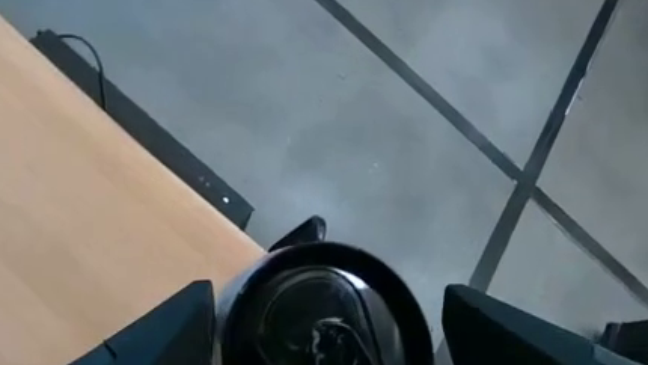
| the surface at (311, 76) depth (from camera) (feet) | 5 |
| spatial distance the black-topped can at (326, 353) to the surface at (392, 131) (feet) | 5 |
| distance camera to the surface at (392, 131) (feet) | 6 |
| the surface at (433, 323) depth (feet) | 5 |
| the surface at (433, 323) to the surface at (133, 160) straight line (feet) | 5 |
| the surface at (626, 329) observed depth (feet) | 6 |
| real distance the surface at (573, 275) to the surface at (146, 237) (feet) | 6 |
